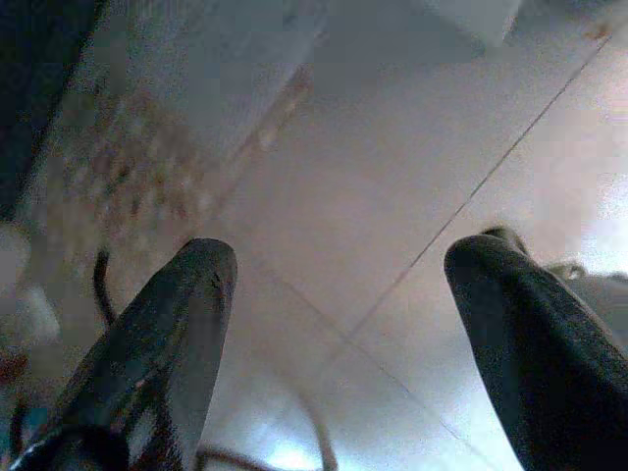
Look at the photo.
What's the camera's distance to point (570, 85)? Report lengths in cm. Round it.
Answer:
53 centimeters
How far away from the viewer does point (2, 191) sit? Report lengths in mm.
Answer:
863 millimeters
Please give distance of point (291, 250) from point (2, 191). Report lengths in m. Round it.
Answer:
0.68 meters
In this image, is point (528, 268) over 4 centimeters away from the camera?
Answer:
yes
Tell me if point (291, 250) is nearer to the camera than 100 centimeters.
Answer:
yes
